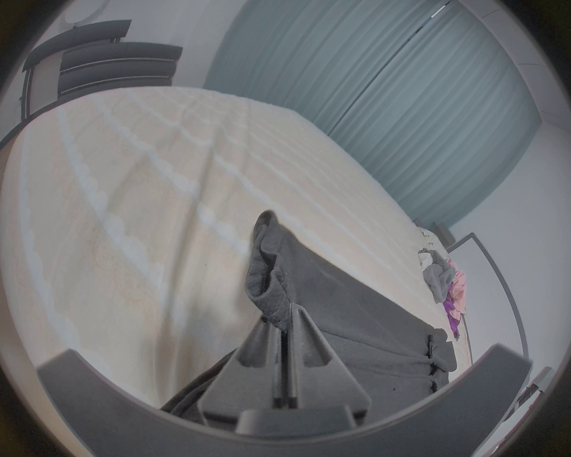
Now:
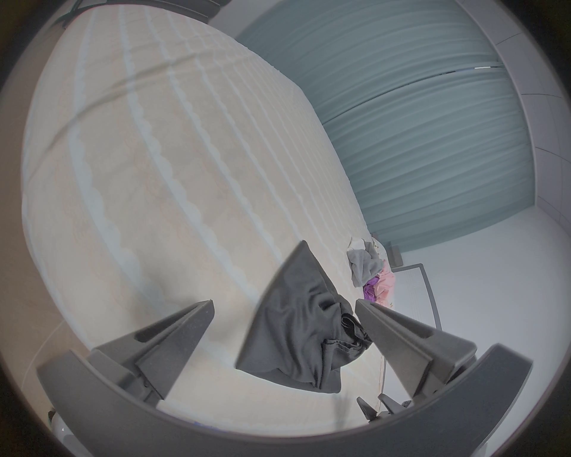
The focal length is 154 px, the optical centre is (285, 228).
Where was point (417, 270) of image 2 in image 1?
[471, 241]
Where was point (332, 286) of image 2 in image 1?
[431, 328]
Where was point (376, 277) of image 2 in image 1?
[451, 283]
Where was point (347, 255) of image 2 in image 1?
[425, 279]
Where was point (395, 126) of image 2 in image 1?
[398, 108]
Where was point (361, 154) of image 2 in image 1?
[377, 149]
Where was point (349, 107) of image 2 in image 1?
[347, 107]
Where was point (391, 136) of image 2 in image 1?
[399, 119]
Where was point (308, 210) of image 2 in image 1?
[396, 272]
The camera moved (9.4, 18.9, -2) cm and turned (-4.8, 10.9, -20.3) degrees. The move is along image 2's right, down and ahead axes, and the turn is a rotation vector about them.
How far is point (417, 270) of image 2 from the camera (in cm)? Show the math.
Same point in image 1: (471, 241)
Lens distortion: too large to triangulate
Depth ≈ 122.7 cm
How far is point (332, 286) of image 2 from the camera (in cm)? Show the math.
Same point in image 1: (431, 328)
Lens distortion: too large to triangulate
Depth ≈ 33.9 cm
